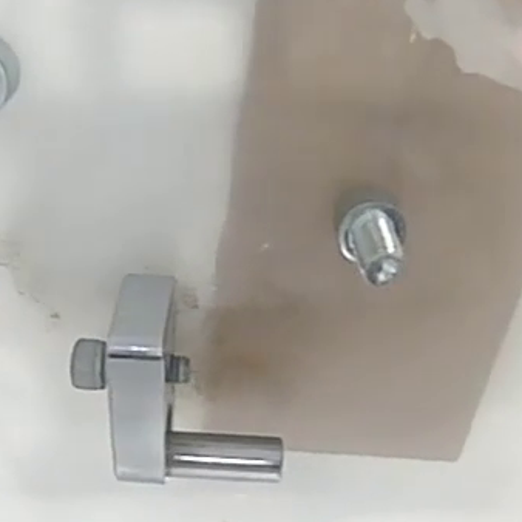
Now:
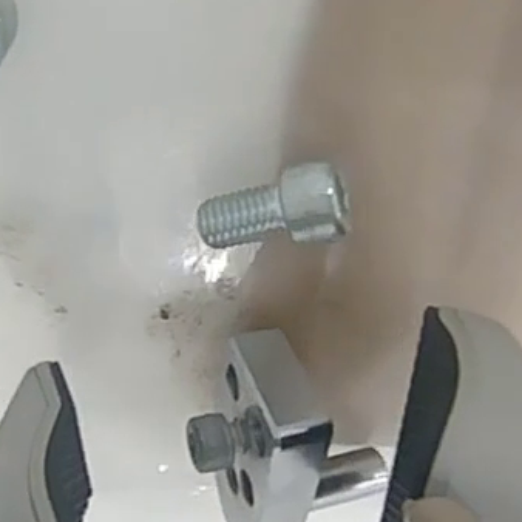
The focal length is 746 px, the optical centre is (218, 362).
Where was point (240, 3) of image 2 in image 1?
[189, 62]
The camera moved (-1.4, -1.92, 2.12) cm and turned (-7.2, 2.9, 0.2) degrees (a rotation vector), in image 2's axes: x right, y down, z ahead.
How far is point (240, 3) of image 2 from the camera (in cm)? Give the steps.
Match in image 1: (189, 62)
Lens distortion: small
With the camera's turn undone = (189, 62) rotated by (7.2, -2.9, -0.2) degrees = (147, -54)
Parallax in x = 147 - 240 = -93 px
Pixels from centre = 147 - 218 = -71 px
Depth = (focal length × move right - pixels from centre × move ahead) / parallax = (746 × (-1.4) - (-71) × 2.12) / (-93) = (-1044.4 - (-150.52)) / (-93) = -893.88 / (-93) = 9.6 cm
